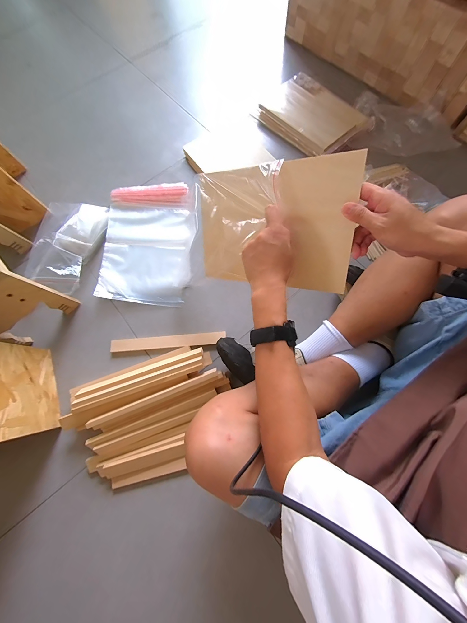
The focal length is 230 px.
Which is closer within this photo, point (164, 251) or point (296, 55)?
point (164, 251)

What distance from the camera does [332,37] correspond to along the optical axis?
0.831 meters

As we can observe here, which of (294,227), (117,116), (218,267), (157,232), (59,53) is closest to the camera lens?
(294,227)

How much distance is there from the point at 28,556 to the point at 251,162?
1244 mm

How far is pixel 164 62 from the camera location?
96.6 cm

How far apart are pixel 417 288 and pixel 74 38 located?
5.667 ft

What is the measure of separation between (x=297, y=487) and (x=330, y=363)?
0.264 metres

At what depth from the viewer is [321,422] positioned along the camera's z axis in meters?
0.364

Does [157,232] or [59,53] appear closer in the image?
[157,232]

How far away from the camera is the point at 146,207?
0.712 metres

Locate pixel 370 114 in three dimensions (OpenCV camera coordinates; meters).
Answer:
(0.449, -0.648, 0.753)

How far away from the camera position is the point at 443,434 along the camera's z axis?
0.316 meters

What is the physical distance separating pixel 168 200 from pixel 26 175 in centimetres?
54.3

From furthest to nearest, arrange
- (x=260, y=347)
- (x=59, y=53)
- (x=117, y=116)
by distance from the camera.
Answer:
(x=59, y=53), (x=117, y=116), (x=260, y=347)

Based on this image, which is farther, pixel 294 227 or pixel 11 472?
pixel 11 472

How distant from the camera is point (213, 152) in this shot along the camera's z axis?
78.3 cm

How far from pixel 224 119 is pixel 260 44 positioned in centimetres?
47.6

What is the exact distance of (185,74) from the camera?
925mm

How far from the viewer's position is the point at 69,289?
645 mm

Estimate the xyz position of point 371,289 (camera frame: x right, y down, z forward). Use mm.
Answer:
(272, -44, 452)

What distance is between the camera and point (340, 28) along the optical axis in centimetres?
80.0

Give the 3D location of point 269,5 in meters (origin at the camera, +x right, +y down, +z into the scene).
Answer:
(0.155, -1.317, 0.989)

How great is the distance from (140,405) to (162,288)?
302 mm
